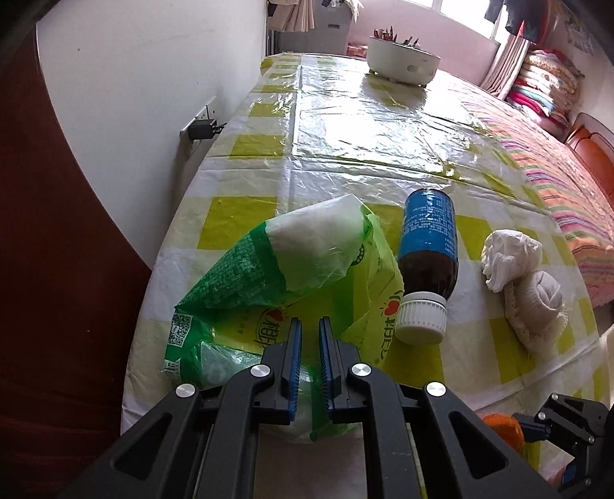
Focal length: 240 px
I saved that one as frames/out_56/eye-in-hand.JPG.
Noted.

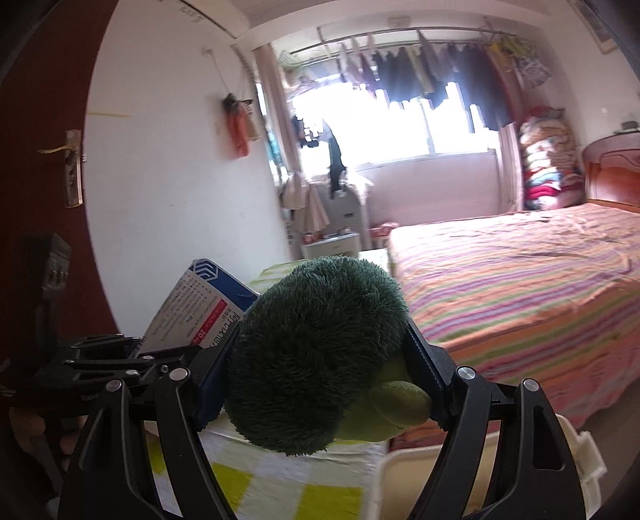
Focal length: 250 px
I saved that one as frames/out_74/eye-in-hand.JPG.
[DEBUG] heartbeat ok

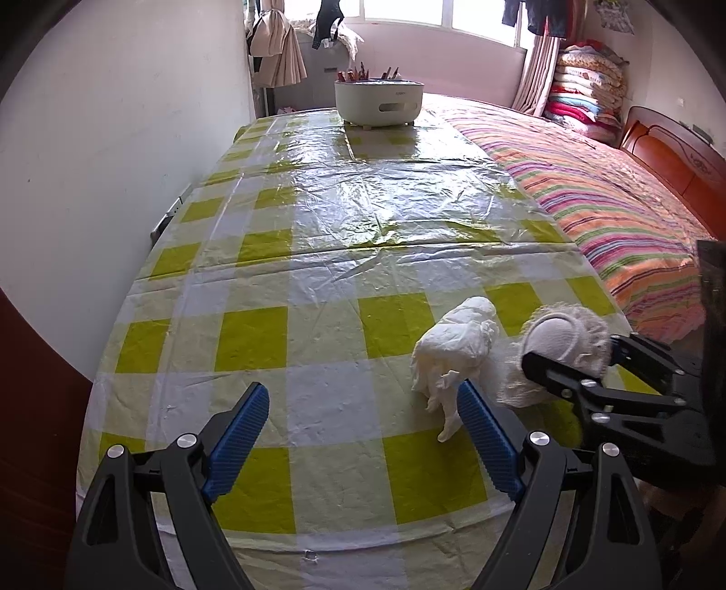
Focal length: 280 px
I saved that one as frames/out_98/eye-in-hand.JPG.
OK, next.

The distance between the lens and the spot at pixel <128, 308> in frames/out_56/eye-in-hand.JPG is 145mm.
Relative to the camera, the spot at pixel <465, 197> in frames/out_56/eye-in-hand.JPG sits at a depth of 232mm.
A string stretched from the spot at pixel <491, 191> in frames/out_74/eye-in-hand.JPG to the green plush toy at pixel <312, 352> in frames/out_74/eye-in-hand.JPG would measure 3153mm.
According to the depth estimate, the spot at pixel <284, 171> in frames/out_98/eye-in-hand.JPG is 395mm from the camera.
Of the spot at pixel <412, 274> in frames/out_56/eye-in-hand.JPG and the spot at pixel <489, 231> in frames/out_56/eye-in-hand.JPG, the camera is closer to the spot at pixel <412, 274> in frames/out_56/eye-in-hand.JPG.
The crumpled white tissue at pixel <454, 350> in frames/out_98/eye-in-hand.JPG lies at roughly 152mm from the camera.
